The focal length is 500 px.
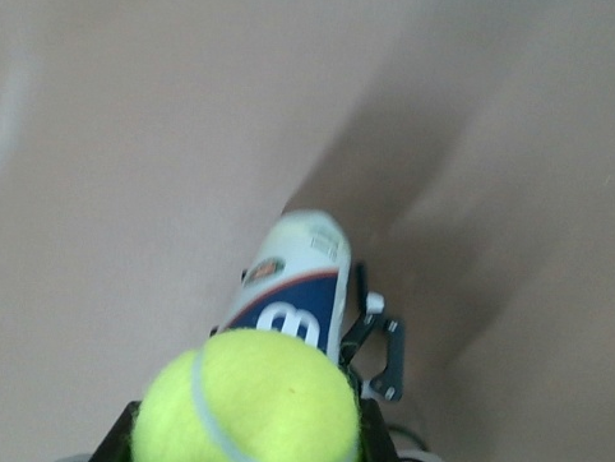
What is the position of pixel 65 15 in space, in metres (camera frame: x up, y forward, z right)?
(0.166, 0.372, -0.186)

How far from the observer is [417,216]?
1.311ft

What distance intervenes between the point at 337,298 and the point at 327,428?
19.9cm

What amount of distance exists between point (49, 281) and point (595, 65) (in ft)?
1.62

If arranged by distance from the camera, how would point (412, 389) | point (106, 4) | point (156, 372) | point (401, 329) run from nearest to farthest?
point (106, 4)
point (401, 329)
point (412, 389)
point (156, 372)

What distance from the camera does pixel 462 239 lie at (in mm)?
402

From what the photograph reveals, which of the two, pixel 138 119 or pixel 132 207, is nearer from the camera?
pixel 138 119

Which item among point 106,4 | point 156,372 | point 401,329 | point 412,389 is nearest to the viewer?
point 106,4

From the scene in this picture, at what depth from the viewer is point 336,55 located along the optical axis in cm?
36.1

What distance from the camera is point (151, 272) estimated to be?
44.9 centimetres

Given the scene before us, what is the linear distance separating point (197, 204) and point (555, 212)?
0.937 feet

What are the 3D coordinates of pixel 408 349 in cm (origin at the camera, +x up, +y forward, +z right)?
(-10.6, 44.4, 9.0)

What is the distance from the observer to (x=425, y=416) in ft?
1.54

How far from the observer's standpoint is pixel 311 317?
0.29m

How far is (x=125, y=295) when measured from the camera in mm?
462

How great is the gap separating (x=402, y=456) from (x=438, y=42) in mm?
304

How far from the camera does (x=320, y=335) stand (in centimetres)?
28.6

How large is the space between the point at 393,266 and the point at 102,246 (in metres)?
0.26

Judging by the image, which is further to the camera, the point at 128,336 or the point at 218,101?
the point at 128,336

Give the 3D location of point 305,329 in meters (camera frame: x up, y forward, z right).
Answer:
(-0.056, 0.277, -0.001)

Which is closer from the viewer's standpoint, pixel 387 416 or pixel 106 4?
pixel 106 4

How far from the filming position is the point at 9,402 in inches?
21.48

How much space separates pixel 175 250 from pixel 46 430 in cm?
30.5
